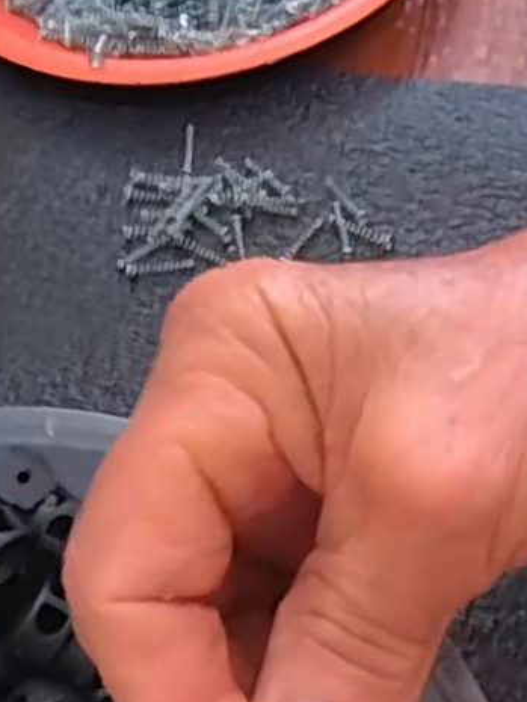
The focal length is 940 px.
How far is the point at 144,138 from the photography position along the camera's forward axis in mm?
296

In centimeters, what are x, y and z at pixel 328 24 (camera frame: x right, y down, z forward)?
(2.0, -10.3, 28.9)

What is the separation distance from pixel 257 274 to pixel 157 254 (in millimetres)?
139

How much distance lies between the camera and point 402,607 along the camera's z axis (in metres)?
0.14

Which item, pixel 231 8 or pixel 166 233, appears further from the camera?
pixel 231 8

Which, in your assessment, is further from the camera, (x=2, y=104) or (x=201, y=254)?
(x=2, y=104)

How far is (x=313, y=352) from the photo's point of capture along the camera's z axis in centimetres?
13.8

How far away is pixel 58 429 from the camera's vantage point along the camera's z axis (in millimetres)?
223

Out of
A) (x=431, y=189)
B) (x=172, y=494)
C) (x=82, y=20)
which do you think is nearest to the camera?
(x=172, y=494)

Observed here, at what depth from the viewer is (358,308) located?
13.7 cm

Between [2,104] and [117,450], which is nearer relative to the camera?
[117,450]

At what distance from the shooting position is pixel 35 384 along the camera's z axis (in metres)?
0.27

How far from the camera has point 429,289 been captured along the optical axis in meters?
0.14

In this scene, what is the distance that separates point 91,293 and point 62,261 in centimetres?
1.5

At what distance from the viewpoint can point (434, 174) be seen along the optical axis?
0.28m

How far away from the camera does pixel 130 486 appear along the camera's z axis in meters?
0.14

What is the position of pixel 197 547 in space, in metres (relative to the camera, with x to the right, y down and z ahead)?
(-0.009, 0.028, 0.138)

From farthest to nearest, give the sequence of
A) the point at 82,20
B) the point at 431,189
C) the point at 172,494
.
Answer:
1. the point at 82,20
2. the point at 431,189
3. the point at 172,494

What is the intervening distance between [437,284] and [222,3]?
20.4cm

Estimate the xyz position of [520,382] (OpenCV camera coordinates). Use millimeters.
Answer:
(36, 5, 130)

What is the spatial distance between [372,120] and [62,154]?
0.10 metres

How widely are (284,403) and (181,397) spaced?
1.5cm

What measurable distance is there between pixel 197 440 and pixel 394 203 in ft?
0.52
